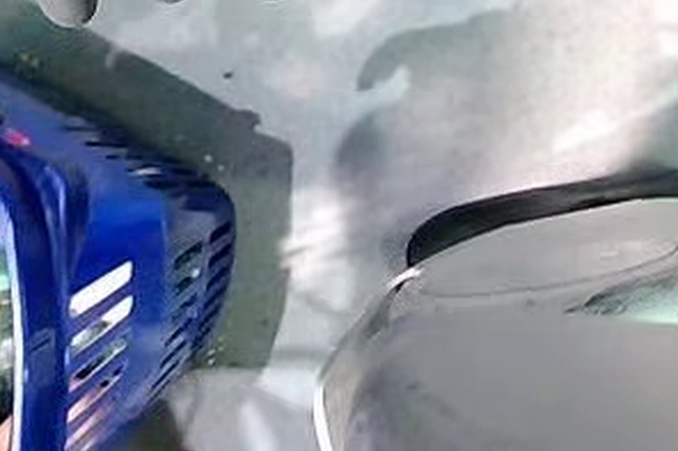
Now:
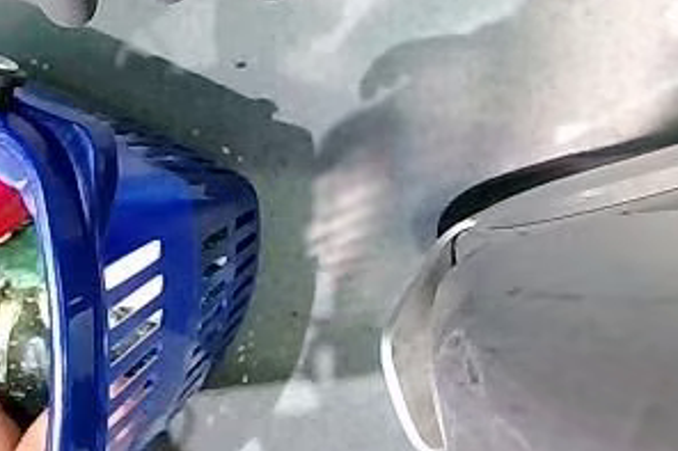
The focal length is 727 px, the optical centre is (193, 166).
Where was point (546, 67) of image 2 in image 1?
[524, 100]
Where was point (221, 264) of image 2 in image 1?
[193, 277]
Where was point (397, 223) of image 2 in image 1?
[369, 241]
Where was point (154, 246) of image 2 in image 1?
[125, 268]
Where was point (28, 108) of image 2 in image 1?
[4, 145]
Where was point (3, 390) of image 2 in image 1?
out of view
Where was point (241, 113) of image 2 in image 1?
[225, 123]
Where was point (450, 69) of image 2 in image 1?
[431, 95]
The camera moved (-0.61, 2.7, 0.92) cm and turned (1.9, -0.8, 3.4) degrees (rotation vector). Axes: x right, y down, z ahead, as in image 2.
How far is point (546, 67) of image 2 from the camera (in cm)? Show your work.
Same point in image 1: (524, 100)
Lens distortion: small
With the camera's turn undone = (524, 100) rotated by (-1.9, 0.8, -3.4) degrees = (532, 104)
Parallax in y = 104 - 67 = 37 px
Pixels from centre = 104 - 166 = -62 px
Depth = (focal length * move down - pixels from centre * move ahead) / parallax = (727 * 2.7 - (-62) * 0.92) / 37 = (1962.9 - (-57.04)) / 37 = 2019.94 / 37 = 54.6 cm
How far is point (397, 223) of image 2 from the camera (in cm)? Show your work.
Same point in image 1: (369, 241)
Lens distortion: small
With the camera's turn undone = (369, 241) rotated by (-1.9, 0.8, -3.4) degrees = (385, 255)
Parallax in y = 255 - 223 = 32 px
Pixels from centre = 255 - 166 = 89 px
Depth = (focal length * move down - pixels from centre * move ahead) / parallax = (727 * 2.7 - 89 * 0.92) / 32 = (1962.9 - 81.88) / 32 = 1881.02 / 32 = 58.8 cm
